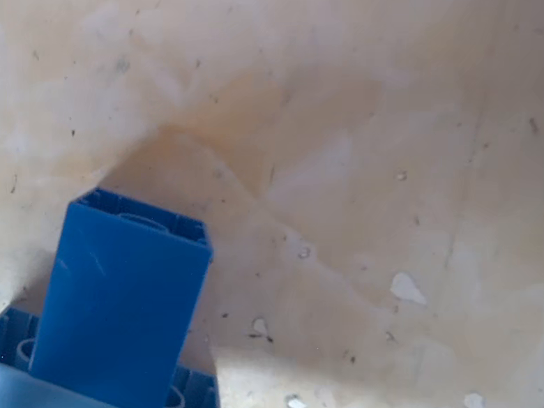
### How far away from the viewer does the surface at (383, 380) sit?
Close to 14.2 cm.

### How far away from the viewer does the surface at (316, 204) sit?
Close to 13.3 cm.

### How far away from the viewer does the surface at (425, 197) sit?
Close to 13.7 cm.

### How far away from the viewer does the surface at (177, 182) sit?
Close to 12.5 cm.

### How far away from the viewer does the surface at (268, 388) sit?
Close to 13.6 cm.

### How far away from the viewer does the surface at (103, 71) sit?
Close to 11.8 cm.

